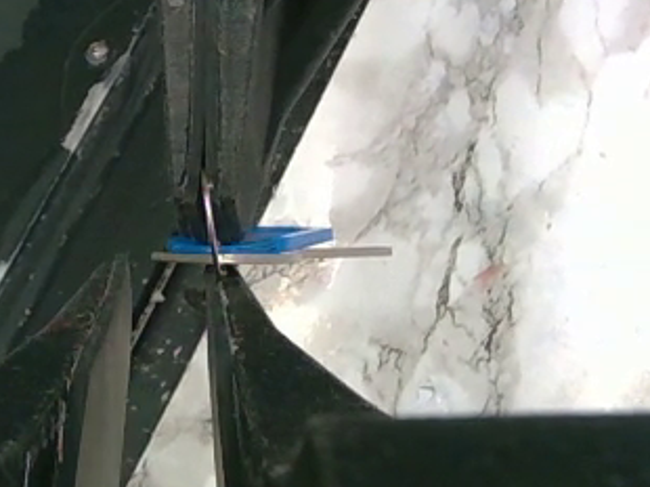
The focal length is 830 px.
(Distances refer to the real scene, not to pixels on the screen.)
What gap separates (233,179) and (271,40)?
0.092 ft

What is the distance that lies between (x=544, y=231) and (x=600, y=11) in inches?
4.02

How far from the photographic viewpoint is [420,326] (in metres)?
0.321

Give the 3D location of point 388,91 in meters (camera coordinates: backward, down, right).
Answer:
(-0.355, -0.065, 0.026)

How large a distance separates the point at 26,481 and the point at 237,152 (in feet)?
0.227

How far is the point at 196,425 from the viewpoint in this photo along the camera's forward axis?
317 mm

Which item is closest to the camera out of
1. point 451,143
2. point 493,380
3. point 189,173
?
point 189,173

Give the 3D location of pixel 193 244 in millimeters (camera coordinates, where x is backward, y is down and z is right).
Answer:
(-138, 0, -22)

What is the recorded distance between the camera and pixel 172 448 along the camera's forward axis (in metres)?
0.315

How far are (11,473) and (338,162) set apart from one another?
28.6 cm

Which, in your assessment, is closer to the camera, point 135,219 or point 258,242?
point 258,242

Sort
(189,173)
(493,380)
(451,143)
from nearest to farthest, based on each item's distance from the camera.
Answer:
(189,173) → (493,380) → (451,143)

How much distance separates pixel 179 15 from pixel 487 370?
0.722 feet

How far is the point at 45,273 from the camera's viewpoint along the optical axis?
1.125 ft

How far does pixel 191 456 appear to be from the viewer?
313mm

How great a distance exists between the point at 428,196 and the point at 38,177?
0.557 feet

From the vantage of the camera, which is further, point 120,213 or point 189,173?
point 120,213

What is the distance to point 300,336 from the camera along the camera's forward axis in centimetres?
32.4

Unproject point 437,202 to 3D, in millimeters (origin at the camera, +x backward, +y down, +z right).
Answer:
(-336, -17, 43)

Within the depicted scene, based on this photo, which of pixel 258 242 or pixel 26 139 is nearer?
pixel 258 242

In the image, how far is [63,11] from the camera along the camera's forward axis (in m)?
0.384

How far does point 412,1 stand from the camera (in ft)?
1.208

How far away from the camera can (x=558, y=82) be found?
1.141ft
